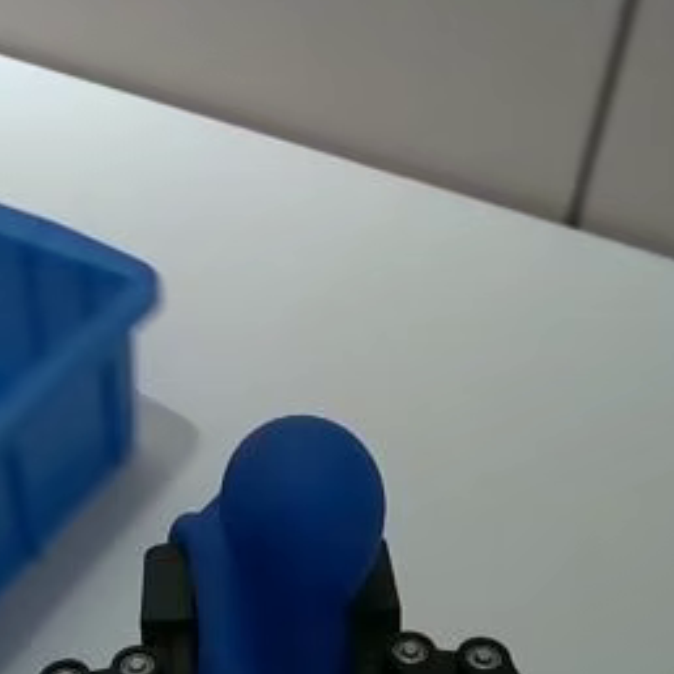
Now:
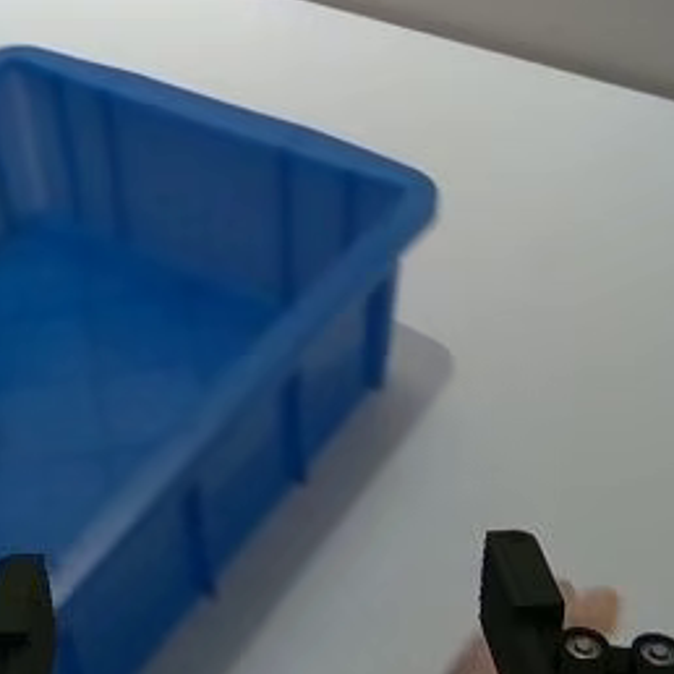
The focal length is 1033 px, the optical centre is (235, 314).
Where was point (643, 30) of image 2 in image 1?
[402, 121]
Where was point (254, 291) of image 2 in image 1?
[14, 371]
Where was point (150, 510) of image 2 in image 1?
out of view
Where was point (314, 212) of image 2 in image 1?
[57, 299]
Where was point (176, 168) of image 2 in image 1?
out of view
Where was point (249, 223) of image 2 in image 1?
[2, 308]
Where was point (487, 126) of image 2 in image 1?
[257, 210]
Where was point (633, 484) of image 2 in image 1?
hidden
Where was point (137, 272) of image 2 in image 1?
out of view
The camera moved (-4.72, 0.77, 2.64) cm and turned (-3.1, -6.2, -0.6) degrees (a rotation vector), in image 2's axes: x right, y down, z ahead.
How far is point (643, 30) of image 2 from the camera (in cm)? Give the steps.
Same point in image 1: (402, 121)
Lens distortion: small
Corrected for the turn = (402, 121) rotated by (3.1, 6.2, 0.6) degrees = (524, 59)
Parallax in x = 524 − 643 = -119 px
Pixels from centre = 524 − 235 = 289 px
Depth = (focal length × move right − pixels from centre × move ahead) ÷ parallax = (1033 × (-4.72) − 289 × 2.64) ÷ (-119) = (-4875.76 − 762.96) ÷ (-119) = -5638.72 ÷ (-119) = 47.4 cm
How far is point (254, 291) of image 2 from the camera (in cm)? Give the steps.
Same point in image 1: (14, 371)
Lens distortion: small
Corrected for the turn = (14, 371) rotated by (3.1, 6.2, 0.6) degrees = (129, 313)
Parallax in x = 129 − 254 = -125 px
Pixels from centre = 129 − 235 = -106 px
Depth = (focal length × move right − pixels from centre × move ahead) ÷ parallax = (1033 × (-4.72) − (-106) × 2.64) ÷ (-125) = (-4875.76 − (-279.84)) ÷ (-125) = -4595.92 ÷ (-125) = 36.8 cm
